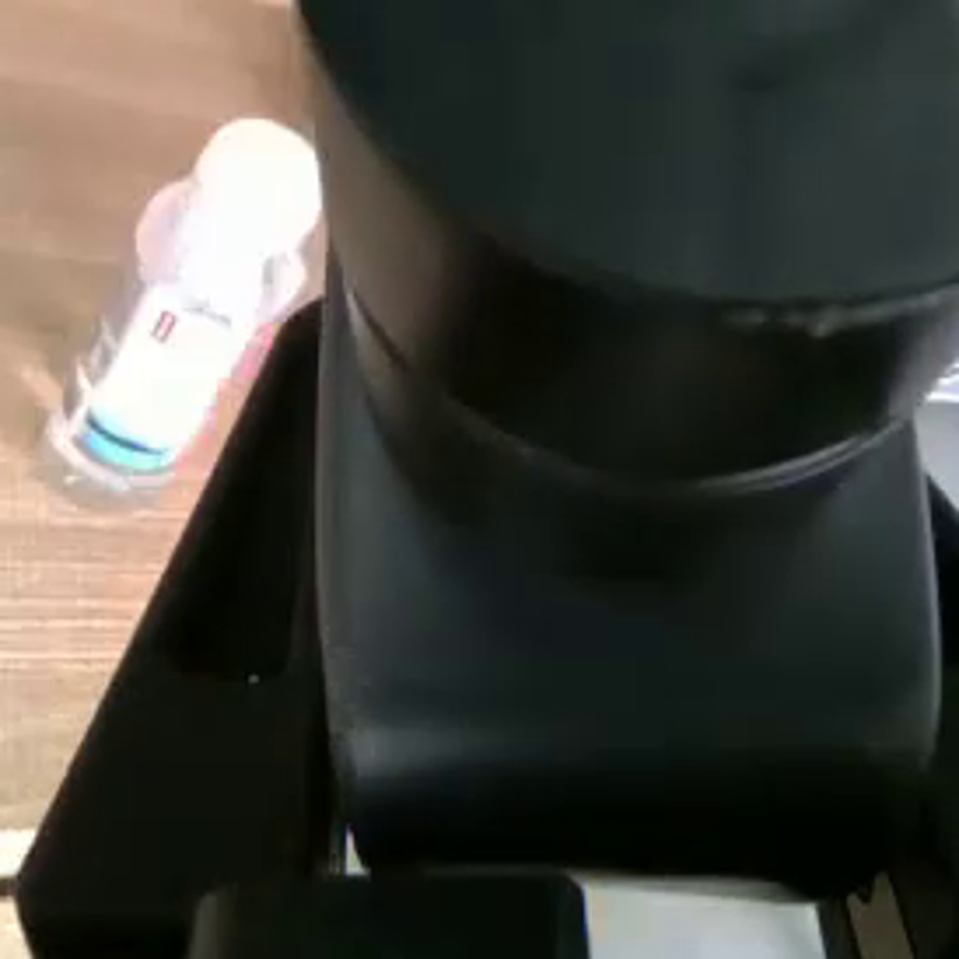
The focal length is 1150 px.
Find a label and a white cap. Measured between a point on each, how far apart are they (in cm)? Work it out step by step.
Label: at (180, 341), depth: about 41.4 cm
White cap: at (257, 197), depth: about 38.3 cm
Offset across the image: about 5.7 cm
Depth offset = 41.4 - 38.3 = 3.1 cm
Total distance = sqrt(offset across the image^2 + depth offset^2) = sqrt(5.7^2 + 3.1^2) = 6.5 cm
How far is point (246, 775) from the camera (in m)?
0.077
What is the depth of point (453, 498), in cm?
7.0
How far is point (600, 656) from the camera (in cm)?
7.0
